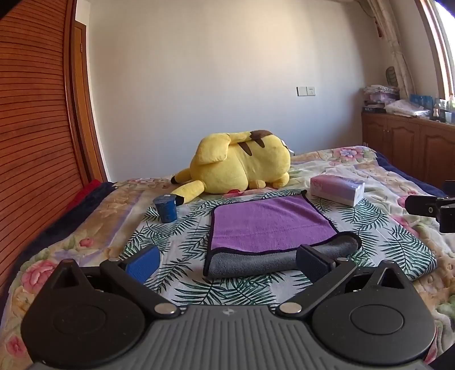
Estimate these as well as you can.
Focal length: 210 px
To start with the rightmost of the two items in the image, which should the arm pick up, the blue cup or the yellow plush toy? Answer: the yellow plush toy
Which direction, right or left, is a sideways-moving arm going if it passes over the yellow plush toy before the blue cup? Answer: left
